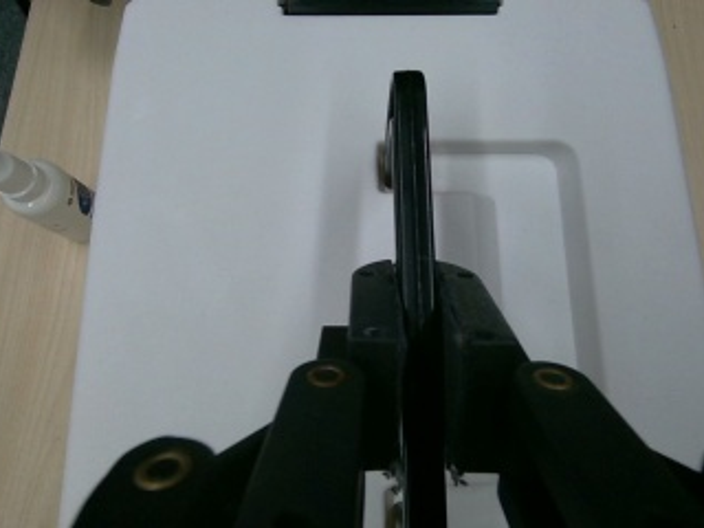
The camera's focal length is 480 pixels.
If I'm looking through this camera, how far away is the spot at (x=579, y=397) (cm)? Number only.
Answer: 6.3
Hey, which is nearer the camera, the spot at (x=328, y=434) or the spot at (x=9, y=293)?
Answer: spot at (x=328, y=434)
the depth at the spot at (x=218, y=320) (cm)? Number only.
Answer: 13.6
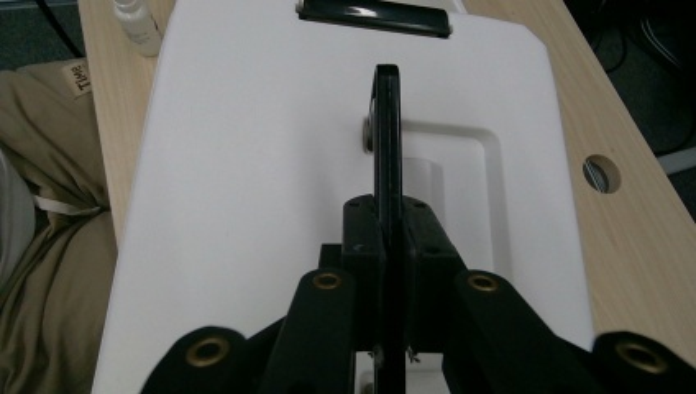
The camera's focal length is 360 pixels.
If I'm looking through this camera, how far away is the spot at (x=624, y=251) (cm)? Number only.
Answer: 38.4
Hey, which is nearer the camera, the spot at (x=253, y=50) or the spot at (x=99, y=50)?
Answer: spot at (x=253, y=50)
the depth at the spot at (x=109, y=77) (cm)? Number only.
Answer: 36.4
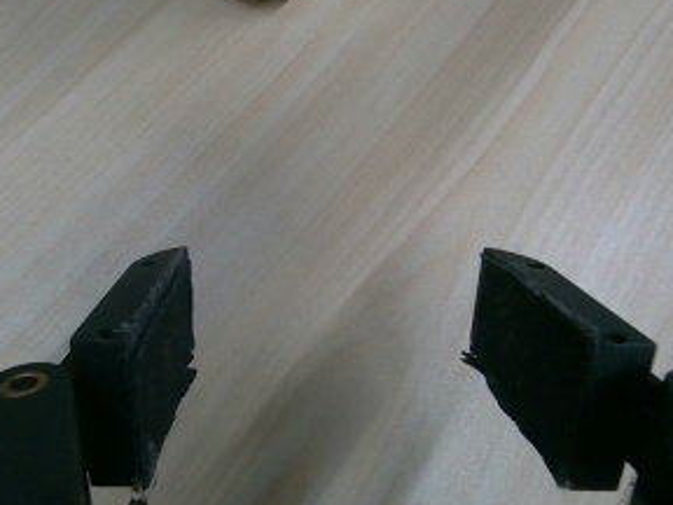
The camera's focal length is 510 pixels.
If I'm looking through this camera, how far away is the spot at (x=484, y=218) (cm)? Number only.
Answer: 15.4
Hey, which is nearer the camera, the spot at (x=110, y=391) or the spot at (x=258, y=132)?
Answer: spot at (x=110, y=391)
the depth at the spot at (x=361, y=307) (cm)? Number only.
Answer: 14.1
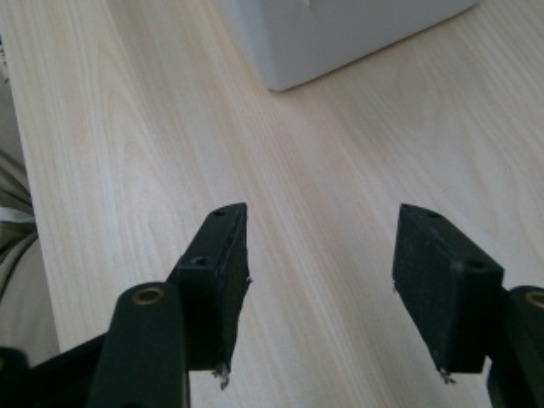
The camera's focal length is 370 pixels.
If I'm looking through this camera, how far away is the spot at (x=28, y=242) (cm)? Number only.
Answer: 35.9
Hey, which is nearer the camera, the spot at (x=447, y=85) or the spot at (x=209, y=259)?
Answer: spot at (x=209, y=259)
the depth at the spot at (x=425, y=281) (cm)? Number only.
Answer: 8.3
